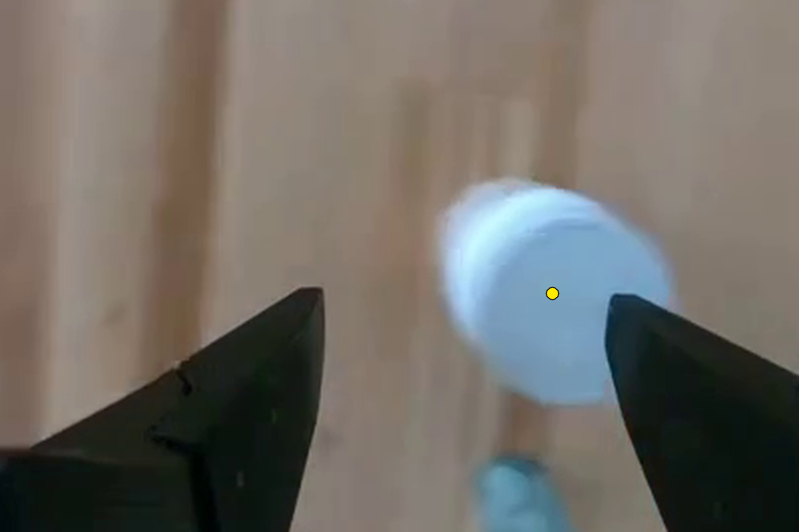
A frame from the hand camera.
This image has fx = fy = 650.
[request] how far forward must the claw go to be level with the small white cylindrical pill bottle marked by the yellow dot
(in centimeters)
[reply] ~2.9 cm
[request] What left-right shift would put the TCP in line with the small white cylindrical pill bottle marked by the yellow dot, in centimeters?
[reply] right: 1.9 cm
